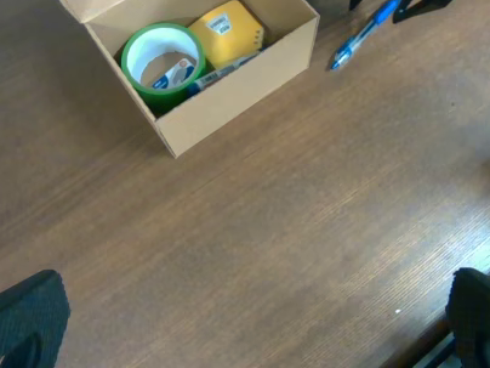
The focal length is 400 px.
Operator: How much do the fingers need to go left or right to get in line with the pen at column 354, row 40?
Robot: Right by 0.113 m.
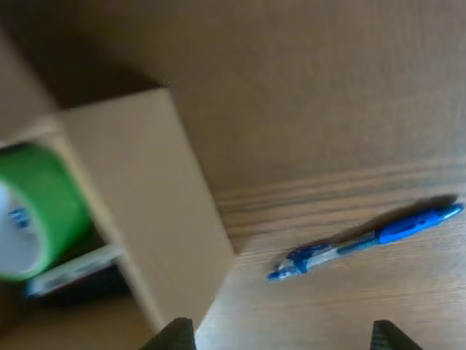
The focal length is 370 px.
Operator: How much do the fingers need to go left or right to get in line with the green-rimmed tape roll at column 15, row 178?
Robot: Left by 0.176 m.
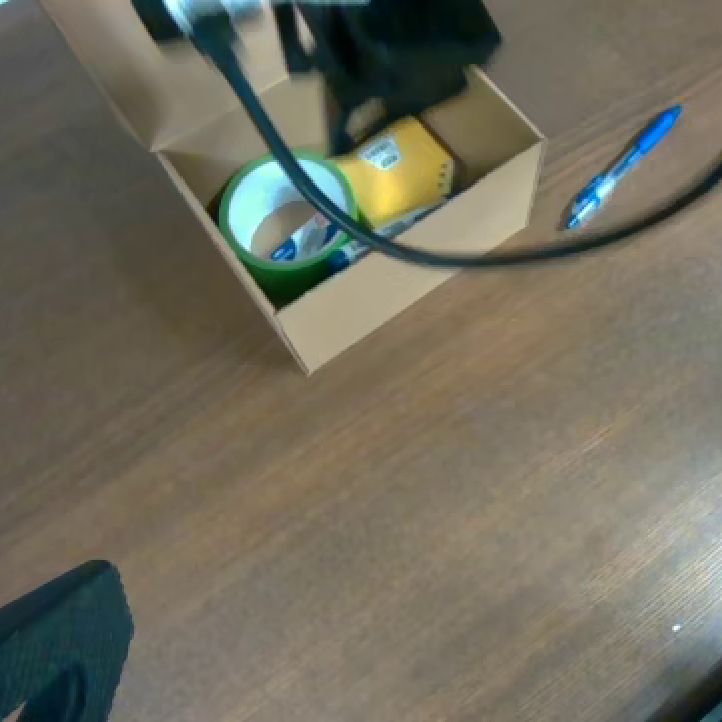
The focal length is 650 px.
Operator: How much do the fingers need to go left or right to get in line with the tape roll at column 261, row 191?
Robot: Left by 0.133 m.
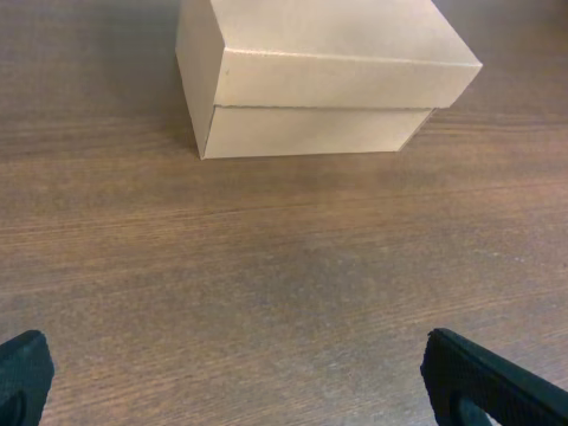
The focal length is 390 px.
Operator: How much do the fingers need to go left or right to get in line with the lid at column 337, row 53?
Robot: Right by 0.061 m.
